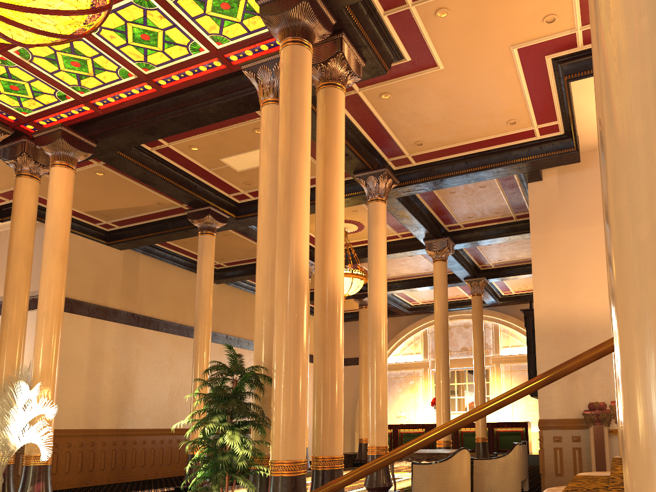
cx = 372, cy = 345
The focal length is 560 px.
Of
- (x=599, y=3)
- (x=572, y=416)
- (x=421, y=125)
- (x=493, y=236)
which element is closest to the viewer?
(x=599, y=3)

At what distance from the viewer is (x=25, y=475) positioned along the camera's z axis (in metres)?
7.94

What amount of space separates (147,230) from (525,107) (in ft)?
30.2

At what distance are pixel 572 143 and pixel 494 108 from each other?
1.76 meters

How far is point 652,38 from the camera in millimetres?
709

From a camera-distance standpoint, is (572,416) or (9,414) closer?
(9,414)

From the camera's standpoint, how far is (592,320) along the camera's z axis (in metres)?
10.0

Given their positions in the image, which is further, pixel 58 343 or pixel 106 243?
pixel 106 243

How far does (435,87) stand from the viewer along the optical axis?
8256 millimetres

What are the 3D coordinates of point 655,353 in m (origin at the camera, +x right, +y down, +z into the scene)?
(0.35, 0.01, 0.68)

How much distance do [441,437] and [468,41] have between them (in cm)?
629

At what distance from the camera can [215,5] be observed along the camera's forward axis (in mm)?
6572

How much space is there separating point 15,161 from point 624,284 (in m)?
10.6

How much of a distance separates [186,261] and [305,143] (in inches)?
442

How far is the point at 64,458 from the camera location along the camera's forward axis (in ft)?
41.2

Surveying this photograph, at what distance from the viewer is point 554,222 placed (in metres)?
10.5

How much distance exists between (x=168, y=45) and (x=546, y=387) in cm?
808

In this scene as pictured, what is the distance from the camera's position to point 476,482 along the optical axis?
9538 millimetres

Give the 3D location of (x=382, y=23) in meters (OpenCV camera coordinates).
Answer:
(0.07, -3.99, 6.90)

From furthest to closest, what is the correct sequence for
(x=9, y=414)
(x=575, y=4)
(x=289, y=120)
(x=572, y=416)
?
(x=572, y=416) > (x=9, y=414) > (x=575, y=4) > (x=289, y=120)

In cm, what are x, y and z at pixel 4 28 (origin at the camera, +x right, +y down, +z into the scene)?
(-416, -354, 622)

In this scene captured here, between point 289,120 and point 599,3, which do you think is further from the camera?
point 289,120

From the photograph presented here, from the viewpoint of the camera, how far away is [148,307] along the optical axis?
15167 mm
